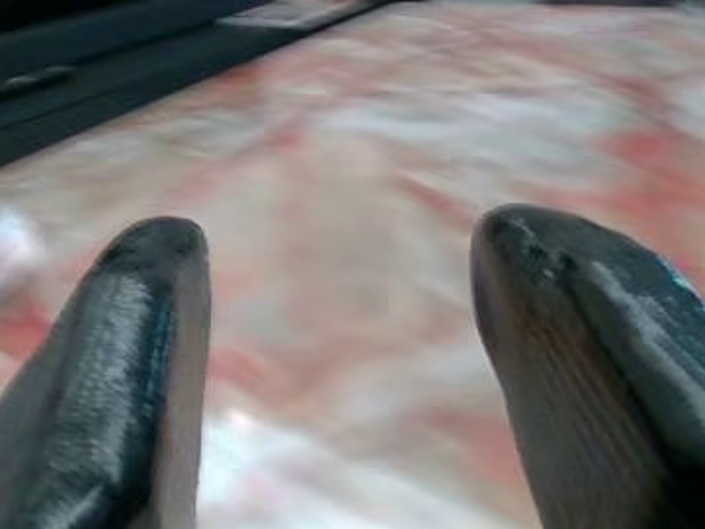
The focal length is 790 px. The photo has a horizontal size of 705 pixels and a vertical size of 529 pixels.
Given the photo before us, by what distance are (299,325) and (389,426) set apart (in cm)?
7.5

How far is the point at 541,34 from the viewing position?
2.692 ft

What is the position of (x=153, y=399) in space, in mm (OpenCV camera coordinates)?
(-16, 10, 60)

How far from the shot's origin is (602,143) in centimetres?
50.0

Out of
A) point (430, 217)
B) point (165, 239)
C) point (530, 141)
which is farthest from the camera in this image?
point (530, 141)

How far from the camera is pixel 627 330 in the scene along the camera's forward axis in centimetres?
6.7

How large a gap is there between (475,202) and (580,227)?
35.3 cm

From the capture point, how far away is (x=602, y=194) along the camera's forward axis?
17.16 inches

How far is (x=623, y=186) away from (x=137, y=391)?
417 mm

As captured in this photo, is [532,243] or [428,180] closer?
[532,243]

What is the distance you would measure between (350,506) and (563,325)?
0.18m

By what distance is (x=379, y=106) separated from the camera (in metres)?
0.60

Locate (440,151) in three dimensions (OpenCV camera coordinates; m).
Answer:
(0.053, -0.070, 0.505)

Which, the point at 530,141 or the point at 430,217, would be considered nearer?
the point at 430,217

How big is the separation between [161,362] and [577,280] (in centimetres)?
3.8

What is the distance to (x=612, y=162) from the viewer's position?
474 millimetres

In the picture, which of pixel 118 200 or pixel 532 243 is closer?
pixel 532 243

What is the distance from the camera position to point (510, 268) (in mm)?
84

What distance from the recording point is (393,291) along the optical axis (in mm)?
353

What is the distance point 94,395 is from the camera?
0.192ft

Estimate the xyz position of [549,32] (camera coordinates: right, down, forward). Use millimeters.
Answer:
(193, -230, 828)

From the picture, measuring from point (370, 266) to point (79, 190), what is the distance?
8.44 inches

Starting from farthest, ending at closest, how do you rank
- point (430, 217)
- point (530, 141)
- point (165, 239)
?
1. point (530, 141)
2. point (430, 217)
3. point (165, 239)
